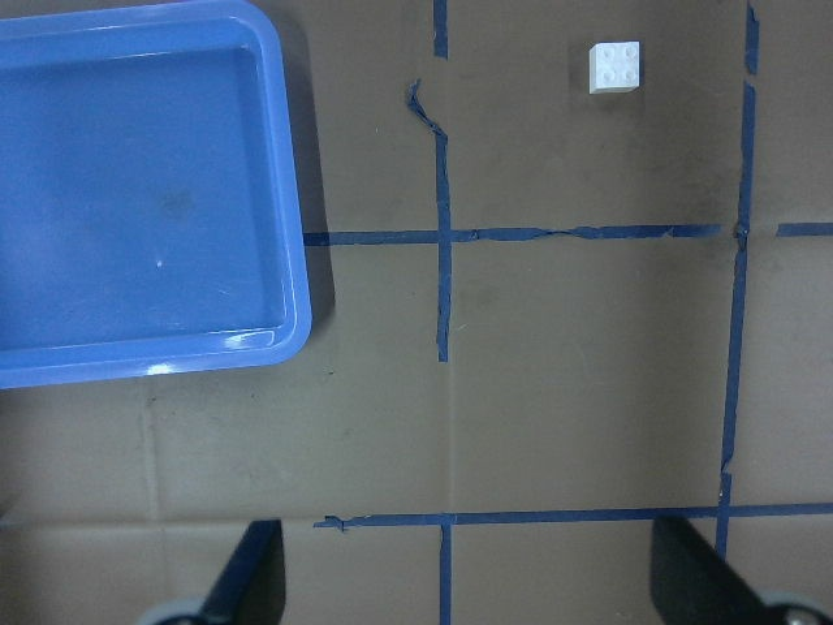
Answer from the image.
tool-frame planar end effector move to the white block:
right: 12.9 centimeters, up: 21.4 centimeters
the white block camera range:
43.8 centimeters
